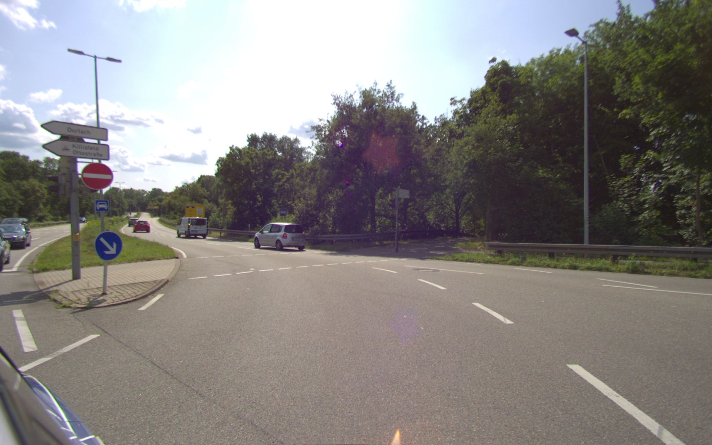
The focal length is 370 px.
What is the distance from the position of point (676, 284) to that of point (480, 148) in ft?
33.5

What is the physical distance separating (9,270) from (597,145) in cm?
2909

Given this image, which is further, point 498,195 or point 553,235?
point 498,195

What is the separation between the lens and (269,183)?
39.5m

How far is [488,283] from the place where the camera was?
898cm

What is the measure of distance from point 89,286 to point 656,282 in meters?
14.0

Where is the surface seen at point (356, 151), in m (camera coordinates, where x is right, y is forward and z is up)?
(0.38, 23.36, 4.31)

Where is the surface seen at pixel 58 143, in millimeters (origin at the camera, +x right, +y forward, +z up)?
(-7760, 9837, 2013)

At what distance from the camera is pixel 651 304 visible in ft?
21.2

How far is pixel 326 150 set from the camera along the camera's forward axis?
80.6ft

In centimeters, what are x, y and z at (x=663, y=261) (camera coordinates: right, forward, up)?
(968, 1143, -122)

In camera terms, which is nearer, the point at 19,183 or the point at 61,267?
the point at 61,267

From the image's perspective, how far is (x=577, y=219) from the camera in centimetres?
1686

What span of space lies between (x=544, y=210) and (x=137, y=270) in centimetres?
1679

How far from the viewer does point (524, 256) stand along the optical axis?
568 inches

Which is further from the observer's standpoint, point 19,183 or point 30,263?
point 19,183

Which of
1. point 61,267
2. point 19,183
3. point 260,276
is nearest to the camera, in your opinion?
point 260,276

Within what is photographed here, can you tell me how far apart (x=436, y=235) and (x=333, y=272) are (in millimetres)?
22397

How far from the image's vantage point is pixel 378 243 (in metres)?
24.9

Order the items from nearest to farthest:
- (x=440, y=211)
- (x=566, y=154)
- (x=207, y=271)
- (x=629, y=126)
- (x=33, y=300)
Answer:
(x=33, y=300) < (x=207, y=271) < (x=629, y=126) < (x=566, y=154) < (x=440, y=211)

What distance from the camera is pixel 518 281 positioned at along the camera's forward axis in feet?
31.0

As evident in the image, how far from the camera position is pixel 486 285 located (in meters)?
8.71

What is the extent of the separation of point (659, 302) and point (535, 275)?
4020 millimetres
